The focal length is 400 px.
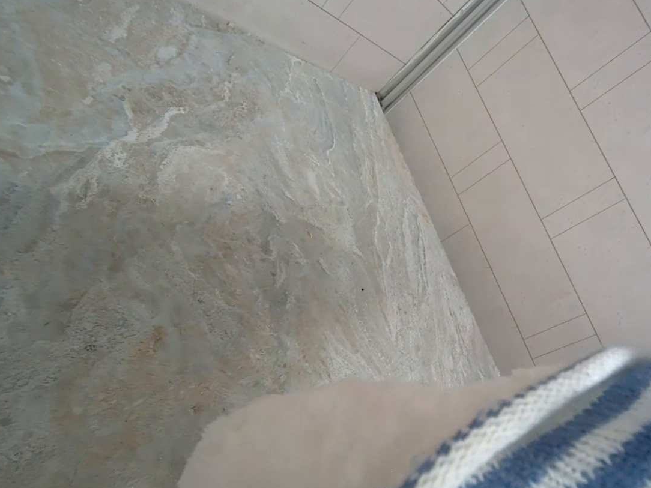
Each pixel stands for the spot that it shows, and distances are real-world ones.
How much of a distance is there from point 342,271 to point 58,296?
289 millimetres

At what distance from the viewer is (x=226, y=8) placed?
0.61 meters

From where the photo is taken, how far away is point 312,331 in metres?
0.44

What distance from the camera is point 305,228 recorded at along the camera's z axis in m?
0.51

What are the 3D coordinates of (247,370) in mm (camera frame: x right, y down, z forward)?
(-66, 108, 373)

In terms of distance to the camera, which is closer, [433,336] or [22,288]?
[22,288]

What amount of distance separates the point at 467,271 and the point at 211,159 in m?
0.54

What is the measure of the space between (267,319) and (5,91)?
10.20 inches

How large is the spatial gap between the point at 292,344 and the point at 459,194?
0.52 meters

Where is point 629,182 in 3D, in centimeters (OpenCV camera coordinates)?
(49.5, -9.4, 59.0)

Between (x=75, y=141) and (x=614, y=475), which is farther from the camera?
(x=75, y=141)

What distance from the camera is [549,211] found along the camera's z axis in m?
0.67

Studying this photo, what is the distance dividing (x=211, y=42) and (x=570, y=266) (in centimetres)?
64.0

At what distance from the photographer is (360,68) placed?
80.1cm

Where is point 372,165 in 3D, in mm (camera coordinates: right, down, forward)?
(84, -121, 698)

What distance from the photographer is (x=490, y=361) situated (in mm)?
666

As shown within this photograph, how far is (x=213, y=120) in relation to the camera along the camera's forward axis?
49.8cm

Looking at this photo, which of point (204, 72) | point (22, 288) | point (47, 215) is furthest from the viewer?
point (204, 72)

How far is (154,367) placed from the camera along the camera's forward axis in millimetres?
327

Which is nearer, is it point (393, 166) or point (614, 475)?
point (614, 475)

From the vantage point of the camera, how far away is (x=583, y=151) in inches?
25.07

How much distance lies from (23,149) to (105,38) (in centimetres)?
16.1

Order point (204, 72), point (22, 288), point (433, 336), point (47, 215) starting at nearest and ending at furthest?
point (22, 288) < point (47, 215) < point (204, 72) < point (433, 336)
